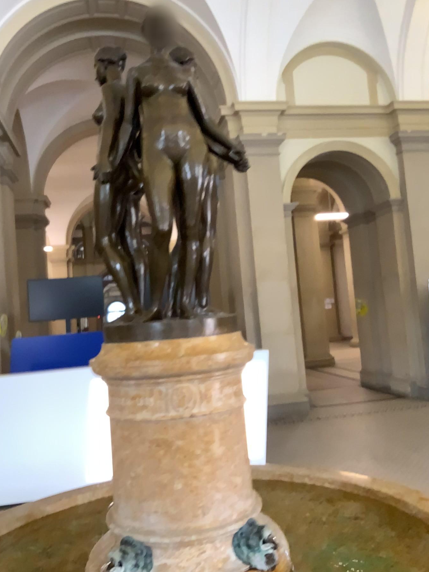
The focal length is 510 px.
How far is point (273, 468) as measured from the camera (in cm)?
247

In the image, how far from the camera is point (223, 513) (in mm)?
1497

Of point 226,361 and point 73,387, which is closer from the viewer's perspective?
point 226,361

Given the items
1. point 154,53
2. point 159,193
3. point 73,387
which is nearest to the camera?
point 159,193

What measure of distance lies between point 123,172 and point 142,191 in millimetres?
198

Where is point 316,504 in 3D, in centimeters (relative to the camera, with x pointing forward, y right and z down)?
(221, 44, 93)

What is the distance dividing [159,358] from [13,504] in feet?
4.33

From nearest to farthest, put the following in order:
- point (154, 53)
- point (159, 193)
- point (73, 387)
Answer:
point (159, 193) < point (154, 53) < point (73, 387)

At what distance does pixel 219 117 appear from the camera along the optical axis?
1721 millimetres

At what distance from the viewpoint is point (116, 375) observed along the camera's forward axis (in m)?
1.51

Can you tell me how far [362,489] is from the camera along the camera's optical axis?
2.18 meters

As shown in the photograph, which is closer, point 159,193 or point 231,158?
point 159,193

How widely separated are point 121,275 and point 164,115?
0.53m

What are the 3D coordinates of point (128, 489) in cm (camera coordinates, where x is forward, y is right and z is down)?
(152, -25, 60)

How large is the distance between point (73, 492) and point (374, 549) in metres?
1.35

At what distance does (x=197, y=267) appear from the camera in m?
1.68

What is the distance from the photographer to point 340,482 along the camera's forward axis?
226cm

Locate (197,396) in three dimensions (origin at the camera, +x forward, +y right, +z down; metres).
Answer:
(1.50, -0.05, 0.32)

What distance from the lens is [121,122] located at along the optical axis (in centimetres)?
166

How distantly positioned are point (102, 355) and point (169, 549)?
58cm

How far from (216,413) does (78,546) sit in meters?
1.08

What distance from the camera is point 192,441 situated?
58.7 inches
